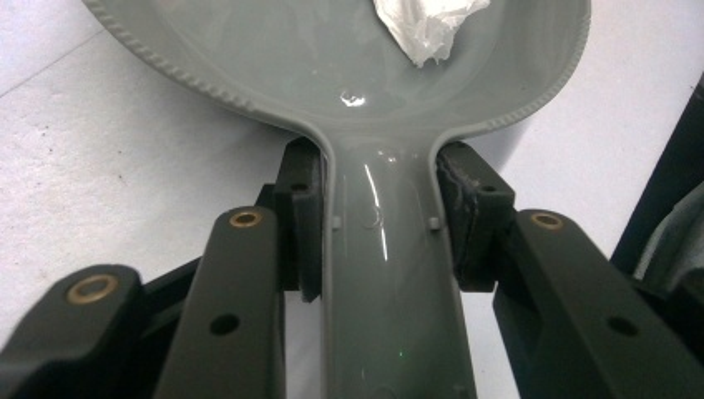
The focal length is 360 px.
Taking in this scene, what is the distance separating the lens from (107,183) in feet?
0.360

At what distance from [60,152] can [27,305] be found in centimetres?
4.5

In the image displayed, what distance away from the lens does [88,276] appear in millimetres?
62

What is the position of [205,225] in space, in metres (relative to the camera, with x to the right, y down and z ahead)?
(-0.046, 0.008, 0.113)

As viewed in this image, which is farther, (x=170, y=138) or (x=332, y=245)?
(x=170, y=138)

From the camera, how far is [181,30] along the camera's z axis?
11.5 cm

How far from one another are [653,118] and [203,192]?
0.205 m

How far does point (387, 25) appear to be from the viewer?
13.9cm

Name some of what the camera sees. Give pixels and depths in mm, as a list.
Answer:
- dustpan handle [387,281]: 84 mm

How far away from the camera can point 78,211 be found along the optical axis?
0.106 metres

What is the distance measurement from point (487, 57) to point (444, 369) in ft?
0.392

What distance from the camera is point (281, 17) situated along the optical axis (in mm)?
131

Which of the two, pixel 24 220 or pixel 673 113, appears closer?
pixel 24 220

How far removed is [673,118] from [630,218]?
2.54 inches

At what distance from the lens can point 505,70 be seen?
133 mm

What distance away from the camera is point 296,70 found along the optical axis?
0.126 meters

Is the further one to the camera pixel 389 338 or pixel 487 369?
pixel 487 369

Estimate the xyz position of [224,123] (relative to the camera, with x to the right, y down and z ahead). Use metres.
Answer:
(-0.043, -0.026, 0.123)
